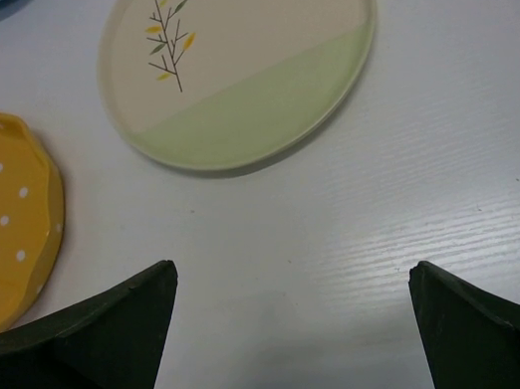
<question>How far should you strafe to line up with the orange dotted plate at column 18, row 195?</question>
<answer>Left: 21 centimeters.</answer>
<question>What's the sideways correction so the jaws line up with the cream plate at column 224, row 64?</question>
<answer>Left: 5 centimeters.</answer>
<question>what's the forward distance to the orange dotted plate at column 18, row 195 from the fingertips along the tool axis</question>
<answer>12 centimeters.</answer>
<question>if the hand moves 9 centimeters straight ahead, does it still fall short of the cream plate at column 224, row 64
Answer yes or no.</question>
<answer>Yes.</answer>
